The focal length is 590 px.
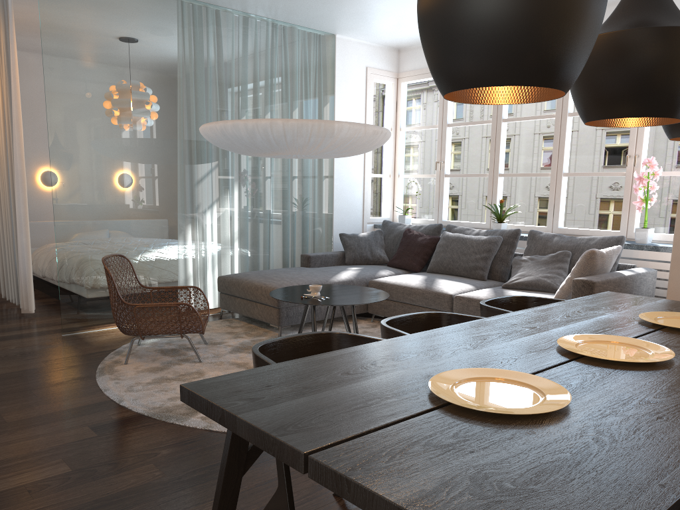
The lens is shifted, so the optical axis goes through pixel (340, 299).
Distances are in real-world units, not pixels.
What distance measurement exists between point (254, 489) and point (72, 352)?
8.24 feet

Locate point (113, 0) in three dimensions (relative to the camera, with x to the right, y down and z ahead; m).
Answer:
(-1.78, -2.35, 4.63)

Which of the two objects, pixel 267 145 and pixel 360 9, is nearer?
pixel 267 145

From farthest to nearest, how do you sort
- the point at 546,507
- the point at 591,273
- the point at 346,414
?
the point at 591,273, the point at 346,414, the point at 546,507

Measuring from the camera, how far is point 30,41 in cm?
662

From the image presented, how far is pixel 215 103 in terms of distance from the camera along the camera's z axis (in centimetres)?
533

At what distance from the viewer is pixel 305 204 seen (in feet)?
20.3

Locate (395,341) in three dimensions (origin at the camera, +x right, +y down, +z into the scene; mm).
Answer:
(192, 147, 2037)

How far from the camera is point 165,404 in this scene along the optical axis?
128 inches

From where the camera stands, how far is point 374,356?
184 centimetres

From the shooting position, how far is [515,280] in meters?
4.68

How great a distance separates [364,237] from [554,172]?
194 cm

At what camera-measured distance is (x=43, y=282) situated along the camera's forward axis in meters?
6.62

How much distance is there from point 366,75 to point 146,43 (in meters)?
2.51

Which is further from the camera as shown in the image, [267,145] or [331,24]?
[331,24]

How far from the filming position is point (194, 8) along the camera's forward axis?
5074 millimetres

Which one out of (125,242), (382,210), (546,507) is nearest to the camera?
(546,507)

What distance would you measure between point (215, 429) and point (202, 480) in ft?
1.68

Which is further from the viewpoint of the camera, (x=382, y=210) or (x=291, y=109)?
(x=382, y=210)

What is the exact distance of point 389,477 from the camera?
107 cm

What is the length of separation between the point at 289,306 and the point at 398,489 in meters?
3.80

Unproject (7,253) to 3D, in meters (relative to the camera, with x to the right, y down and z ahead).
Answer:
(-3.23, -0.45, 5.72)

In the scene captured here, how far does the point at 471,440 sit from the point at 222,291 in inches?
171
